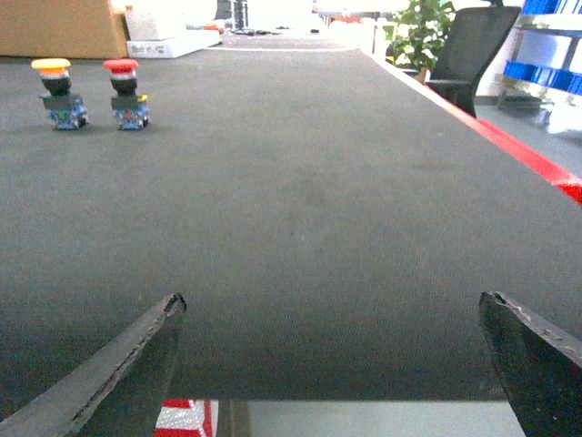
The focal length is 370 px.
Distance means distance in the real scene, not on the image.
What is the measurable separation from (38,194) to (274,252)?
21.3 centimetres

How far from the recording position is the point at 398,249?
9.59 inches

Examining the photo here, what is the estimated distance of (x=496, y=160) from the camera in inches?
15.24

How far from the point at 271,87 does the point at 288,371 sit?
2.090 feet

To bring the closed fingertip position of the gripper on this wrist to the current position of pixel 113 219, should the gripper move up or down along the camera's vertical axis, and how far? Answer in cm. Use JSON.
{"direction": "up", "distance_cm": 2.8}

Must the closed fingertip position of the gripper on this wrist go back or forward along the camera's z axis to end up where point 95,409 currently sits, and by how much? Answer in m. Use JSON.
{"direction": "back", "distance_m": 0.038}

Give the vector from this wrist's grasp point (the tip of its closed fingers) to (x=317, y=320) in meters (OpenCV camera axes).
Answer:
(0.003, 0.028, 0.101)

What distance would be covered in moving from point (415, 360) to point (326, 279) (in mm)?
66

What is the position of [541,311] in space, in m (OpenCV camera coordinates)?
(0.139, 0.048, 0.207)

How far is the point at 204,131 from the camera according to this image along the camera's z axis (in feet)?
1.493

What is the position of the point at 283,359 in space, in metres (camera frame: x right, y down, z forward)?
(-0.007, 0.068, 0.188)

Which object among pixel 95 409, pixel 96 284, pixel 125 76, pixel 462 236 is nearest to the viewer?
pixel 95 409

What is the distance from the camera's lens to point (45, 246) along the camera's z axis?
9.54 inches

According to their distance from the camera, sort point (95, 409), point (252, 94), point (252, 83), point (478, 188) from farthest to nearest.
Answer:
1. point (252, 83)
2. point (252, 94)
3. point (478, 188)
4. point (95, 409)

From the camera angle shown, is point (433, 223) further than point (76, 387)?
Yes

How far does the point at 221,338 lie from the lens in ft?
0.632

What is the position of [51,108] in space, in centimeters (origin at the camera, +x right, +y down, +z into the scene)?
(-29.5, -14.2, 43.8)

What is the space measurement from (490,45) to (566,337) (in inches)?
91.60

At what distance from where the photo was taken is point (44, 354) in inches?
7.23

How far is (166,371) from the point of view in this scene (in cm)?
9.0

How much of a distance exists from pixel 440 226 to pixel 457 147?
19.8 cm

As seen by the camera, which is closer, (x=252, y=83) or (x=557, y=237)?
(x=557, y=237)

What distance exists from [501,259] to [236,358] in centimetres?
17.8

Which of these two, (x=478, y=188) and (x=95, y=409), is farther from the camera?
(x=478, y=188)

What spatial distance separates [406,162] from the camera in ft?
1.244

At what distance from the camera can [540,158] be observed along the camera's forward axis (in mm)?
392

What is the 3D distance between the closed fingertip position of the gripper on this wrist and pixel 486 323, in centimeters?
4.3
